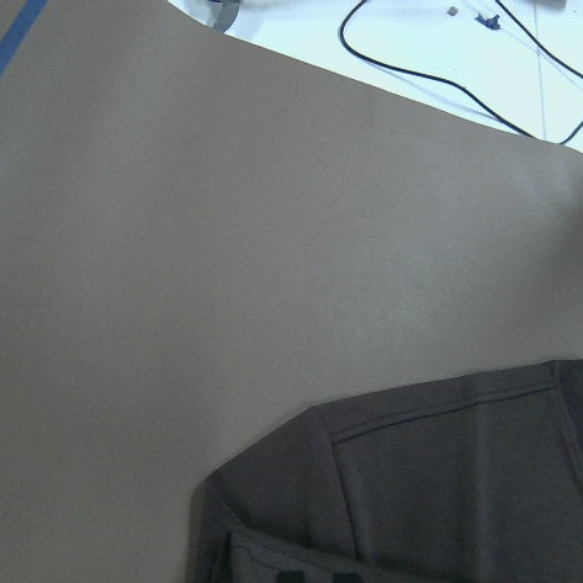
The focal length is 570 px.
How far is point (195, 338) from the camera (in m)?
0.26
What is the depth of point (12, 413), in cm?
22.2
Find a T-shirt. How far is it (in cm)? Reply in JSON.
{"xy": [524, 480], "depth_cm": 26.6}
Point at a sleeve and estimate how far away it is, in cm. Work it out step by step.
Pixel: (281, 489)
Edges: (202, 514), (339, 480)
Span in the image = sqrt((339 - 202)**2 + (514 - 480)**2) = 141 px
Physical span ~ 5.9 cm
Distance from the camera = focal length * physical span / span in the image = 570 * 5.9 / 141 = 23.9 cm
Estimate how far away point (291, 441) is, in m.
0.25
